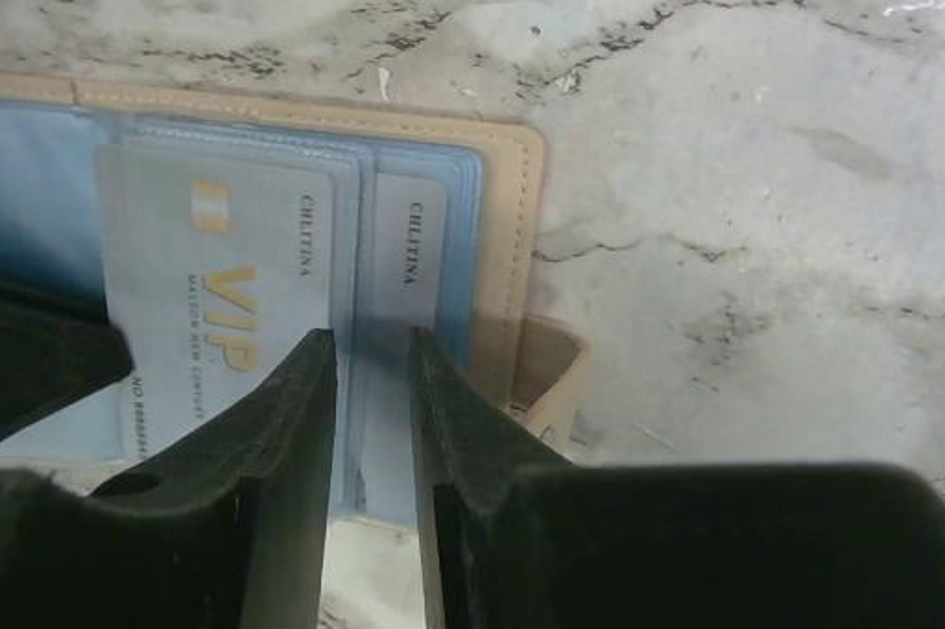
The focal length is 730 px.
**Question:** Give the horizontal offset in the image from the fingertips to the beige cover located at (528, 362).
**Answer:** Just about 3.4 cm to the right.

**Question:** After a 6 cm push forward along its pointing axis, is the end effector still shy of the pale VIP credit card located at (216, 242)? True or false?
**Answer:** false

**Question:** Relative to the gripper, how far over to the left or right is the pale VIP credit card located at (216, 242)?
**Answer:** Best guess: 3.4 cm to the left.

